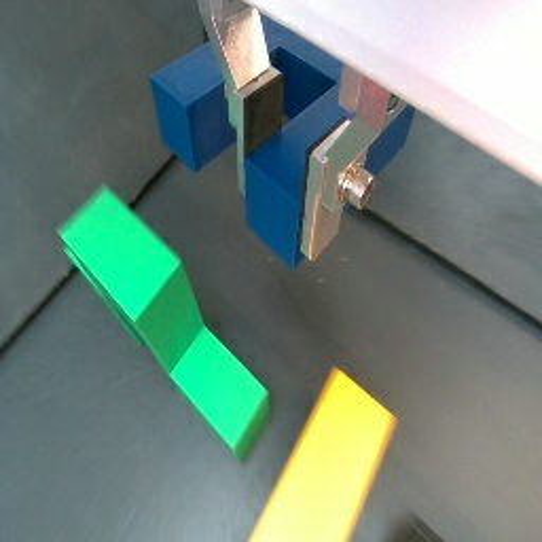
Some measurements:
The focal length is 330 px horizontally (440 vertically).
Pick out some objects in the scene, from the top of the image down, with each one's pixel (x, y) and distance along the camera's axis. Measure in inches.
- green block: [136, 274]; 6.1 in
- green block: [217, 384]; 7.5 in
- yellow block: [322, 488]; 6.8 in

